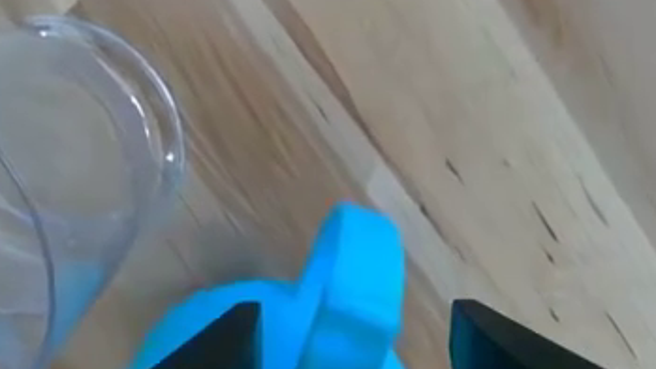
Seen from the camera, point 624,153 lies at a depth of 6.5 inches.
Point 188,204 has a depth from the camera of 6.9 inches.
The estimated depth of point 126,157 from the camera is 6.7 inches.
